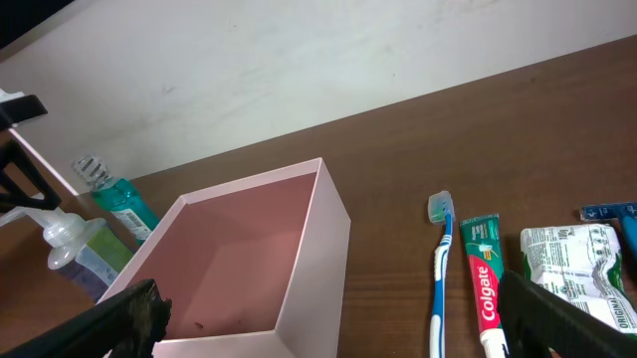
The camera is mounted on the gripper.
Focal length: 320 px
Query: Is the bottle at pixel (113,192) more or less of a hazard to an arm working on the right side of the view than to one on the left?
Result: Less
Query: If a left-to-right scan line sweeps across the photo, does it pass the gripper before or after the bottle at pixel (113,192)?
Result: After
